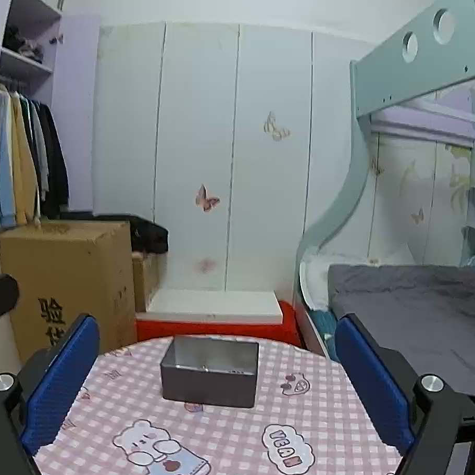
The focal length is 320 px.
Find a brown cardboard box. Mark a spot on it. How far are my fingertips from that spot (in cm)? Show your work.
Where the fingertips would meet: at (218, 319), depth ~ 12.9 cm
Brown cardboard box: at (146, 264), depth ~ 145.4 cm
Forward = object depth - fingertip depth = 145.4 - 12.9 = 132.5 cm
Right of the fingertips ~ -32.2 cm
Down from the fingertips ~ 12.3 cm
Straight-line distance = sqrt(forward**2 + right**2 + down**2) = sqrt(132.5**2 + (-32.2)**2 + 12.3**2) = 136.9 cm
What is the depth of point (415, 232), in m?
1.618
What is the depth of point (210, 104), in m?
1.561
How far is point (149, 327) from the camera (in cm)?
139.4
